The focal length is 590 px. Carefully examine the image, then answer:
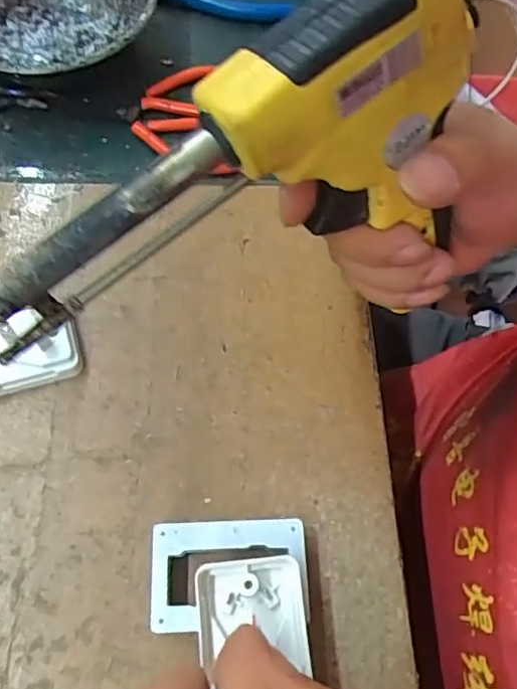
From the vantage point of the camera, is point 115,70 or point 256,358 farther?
point 115,70

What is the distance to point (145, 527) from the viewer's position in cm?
25.4

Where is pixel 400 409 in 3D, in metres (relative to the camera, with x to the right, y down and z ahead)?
(0.093, 0.043, 0.390)

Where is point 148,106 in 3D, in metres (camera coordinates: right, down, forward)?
(-0.066, -0.142, 0.348)

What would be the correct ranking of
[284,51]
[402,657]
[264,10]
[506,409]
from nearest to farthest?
[284,51] → [402,657] → [506,409] → [264,10]

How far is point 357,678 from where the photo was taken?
23.6 centimetres

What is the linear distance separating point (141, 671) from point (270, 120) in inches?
8.14

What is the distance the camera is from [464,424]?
334 millimetres

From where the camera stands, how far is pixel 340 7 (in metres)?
0.167

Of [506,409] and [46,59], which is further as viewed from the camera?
[46,59]

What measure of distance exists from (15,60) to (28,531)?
266 mm

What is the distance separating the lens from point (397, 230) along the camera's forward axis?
23.2 centimetres

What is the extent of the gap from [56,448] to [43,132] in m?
0.191

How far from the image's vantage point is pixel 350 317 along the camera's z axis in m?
0.302

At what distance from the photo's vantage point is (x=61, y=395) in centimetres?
27.3

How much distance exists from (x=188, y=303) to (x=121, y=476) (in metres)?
0.091

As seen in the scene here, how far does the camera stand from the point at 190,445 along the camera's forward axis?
272 mm

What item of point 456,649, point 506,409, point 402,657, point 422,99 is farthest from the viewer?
point 506,409

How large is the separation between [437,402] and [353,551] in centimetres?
14.0

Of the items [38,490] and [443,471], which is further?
[443,471]

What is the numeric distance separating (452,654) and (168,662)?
13.1cm

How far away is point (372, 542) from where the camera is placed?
0.258m

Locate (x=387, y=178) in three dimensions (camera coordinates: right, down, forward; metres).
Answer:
(0.046, -0.060, 0.211)
